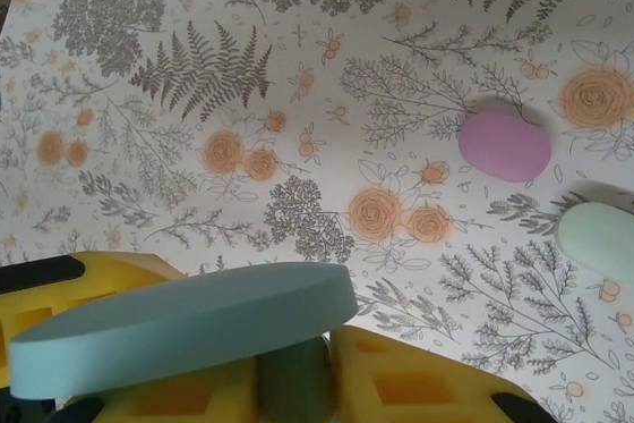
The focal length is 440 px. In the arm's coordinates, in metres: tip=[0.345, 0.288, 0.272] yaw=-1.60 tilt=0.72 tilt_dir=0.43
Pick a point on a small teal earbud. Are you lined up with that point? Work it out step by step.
Small teal earbud: at (297, 381)
Spot straight below the gripper: (295, 346)
Gap right in the image ≈ 0.005 m
Gap up in the image ≈ -0.004 m
Image right, in the arm's axes = (cos(yaw), sin(yaw)) = (cos(-1.60), sin(-1.60)) = (-0.029, -1.000)
Image up, in the arm's axes = (-sin(yaw), cos(yaw)) = (1.000, -0.029)
Move = gap right × image right + gap up × image up = 0.005 × (-0.029, -1.000) + (-0.004) × (1.000, -0.029) = (-0.004, -0.005) m
Target = tip + move = (0.345, 0.288) + (-0.004, -0.005) = (0.341, 0.283) m
Length of the move = √((-0.004)² + (-0.005)²) = 0.006 m
Lined up (within 0.02 m)? 0.006 < 0.02, so yes
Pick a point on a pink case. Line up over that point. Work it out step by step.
Pink case: at (504, 145)
Spot straight below the gripper: (295, 346)
Gap right in the image ≈ 0.066 m
Gap up in the image ≈ 0.093 m
Image right, in the arm's axes = (cos(yaw), sin(yaw)) = (cos(-1.60), sin(-1.60)) = (-0.029, -1.000)
Image up, in the arm's axes = (-sin(yaw), cos(yaw)) = (1.000, -0.029)
Move = gap right × image right + gap up × image up = 0.066 × (-0.029, -1.000) + 0.093 × (1.000, -0.029) = (0.091, -0.069) m
Target = tip + move = (0.345, 0.288) + (0.091, -0.069) = (0.436, 0.219) m
Length of the move = √(0.091² + (-0.069)²) = 0.114 m
Lined up before the move (within 0.02 m)? 0.114 ≥ 0.02, so no
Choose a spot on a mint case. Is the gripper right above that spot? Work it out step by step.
Mint case: at (603, 239)
Spot straight below the gripper: (295, 346)
Gap right in the image ≈ 0.116 m
Gap up in the image ≈ 0.028 m
Image right, in the arm's axes = (cos(yaw), sin(yaw)) = (cos(-1.60), sin(-1.60)) = (-0.029, -1.000)
Image up, in the arm's axes = (-sin(yaw), cos(yaw)) = (1.000, -0.029)
Move = gap right × image right + gap up × image up = 0.116 × (-0.029, -1.000) + 0.028 × (1.000, -0.029) = (0.025, -0.117) m
Target = tip + move = (0.345, 0.288) + (0.025, -0.117) = (0.370, 0.171) m
Length of the move = √(0.025² + (-0.117)²) = 0.120 m
Lined up (within 0.02 m)? 0.120 ≥ 0.02, so no
